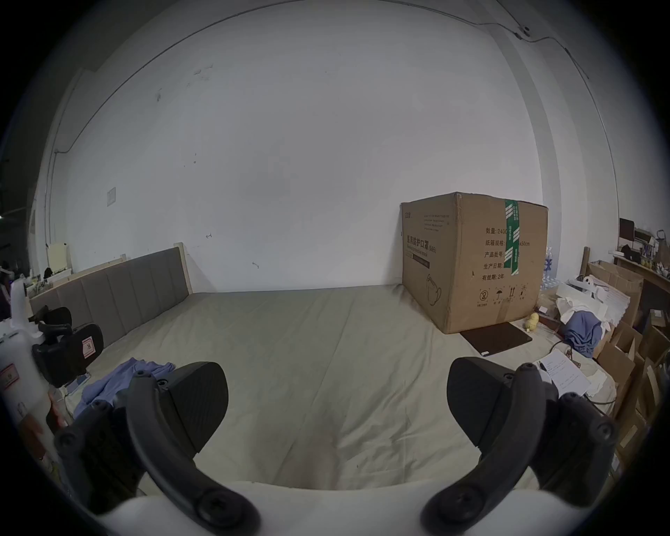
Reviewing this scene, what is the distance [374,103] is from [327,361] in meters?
1.392

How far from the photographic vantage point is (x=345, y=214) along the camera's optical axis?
3.705 ft

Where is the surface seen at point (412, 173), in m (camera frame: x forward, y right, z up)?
(1.083, 0.480, 0.587)

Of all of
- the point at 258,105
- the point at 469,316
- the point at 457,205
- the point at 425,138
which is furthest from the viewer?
the point at 425,138

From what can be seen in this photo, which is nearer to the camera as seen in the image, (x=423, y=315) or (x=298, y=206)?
(x=423, y=315)

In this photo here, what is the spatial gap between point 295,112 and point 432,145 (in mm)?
884

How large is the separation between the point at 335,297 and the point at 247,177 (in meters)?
0.864

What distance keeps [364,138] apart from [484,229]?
2.807 feet

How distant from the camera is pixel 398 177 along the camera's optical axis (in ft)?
3.566

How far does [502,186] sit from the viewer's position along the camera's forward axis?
3.635 ft

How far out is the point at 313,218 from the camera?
3.679 ft

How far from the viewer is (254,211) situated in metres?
1.078

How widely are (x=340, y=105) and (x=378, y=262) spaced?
101.9cm

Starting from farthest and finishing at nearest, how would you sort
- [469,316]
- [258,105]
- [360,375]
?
1. [258,105]
2. [469,316]
3. [360,375]

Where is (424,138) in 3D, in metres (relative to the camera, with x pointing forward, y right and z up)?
(1.018, 0.575, 0.839)

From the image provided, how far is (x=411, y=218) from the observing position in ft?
3.040

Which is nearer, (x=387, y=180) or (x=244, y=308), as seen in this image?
(x=244, y=308)

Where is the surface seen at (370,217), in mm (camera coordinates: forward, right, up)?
(1146, 215, 301)

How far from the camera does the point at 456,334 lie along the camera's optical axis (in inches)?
23.95

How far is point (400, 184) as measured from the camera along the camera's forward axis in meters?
1.099

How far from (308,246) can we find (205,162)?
2.846ft

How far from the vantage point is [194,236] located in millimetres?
1066
